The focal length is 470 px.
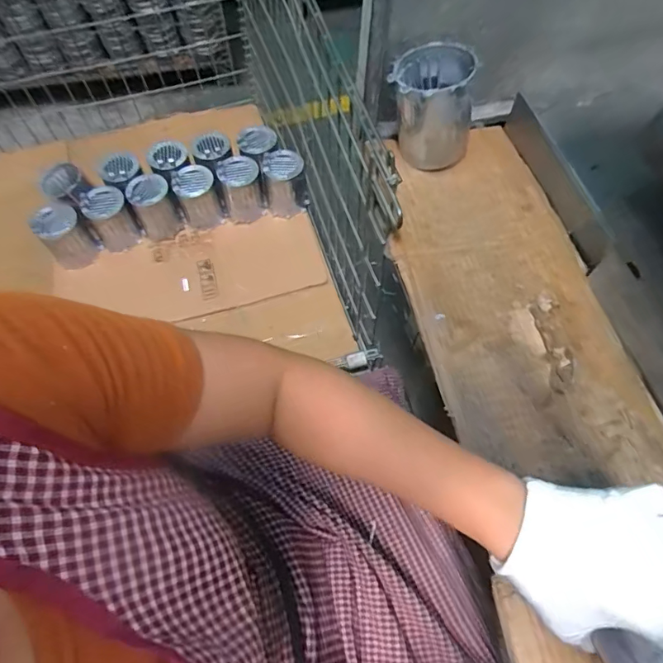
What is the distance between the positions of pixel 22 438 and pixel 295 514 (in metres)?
0.376

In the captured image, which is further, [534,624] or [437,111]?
[437,111]

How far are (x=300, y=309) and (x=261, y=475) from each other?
1.640ft

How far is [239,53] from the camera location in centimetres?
135.4

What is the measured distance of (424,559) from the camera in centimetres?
60.5

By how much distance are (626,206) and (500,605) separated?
39.4cm

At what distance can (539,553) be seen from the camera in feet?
1.079

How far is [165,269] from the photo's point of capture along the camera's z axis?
1018 mm

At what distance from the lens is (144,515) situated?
254mm

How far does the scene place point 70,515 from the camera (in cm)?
21.6

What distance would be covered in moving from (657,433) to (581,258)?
20.5 centimetres

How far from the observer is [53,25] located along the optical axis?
1.469 meters

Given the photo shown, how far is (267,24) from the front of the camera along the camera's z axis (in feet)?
4.183

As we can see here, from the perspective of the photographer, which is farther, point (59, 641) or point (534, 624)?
point (534, 624)

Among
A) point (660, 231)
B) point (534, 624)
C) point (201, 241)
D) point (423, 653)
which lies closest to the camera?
point (534, 624)

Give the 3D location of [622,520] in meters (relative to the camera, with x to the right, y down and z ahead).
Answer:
(0.195, 0.127, 0.326)

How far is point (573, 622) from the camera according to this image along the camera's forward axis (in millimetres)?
327

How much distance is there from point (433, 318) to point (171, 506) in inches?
13.29

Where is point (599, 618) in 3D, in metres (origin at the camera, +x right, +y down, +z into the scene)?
(0.175, 0.188, 0.316)

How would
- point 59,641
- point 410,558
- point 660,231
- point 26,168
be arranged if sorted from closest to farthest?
point 59,641
point 660,231
point 410,558
point 26,168

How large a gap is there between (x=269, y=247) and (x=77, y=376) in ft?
2.765

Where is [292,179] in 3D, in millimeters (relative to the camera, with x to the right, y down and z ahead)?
(-83, -320, 996)

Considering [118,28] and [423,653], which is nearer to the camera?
[423,653]
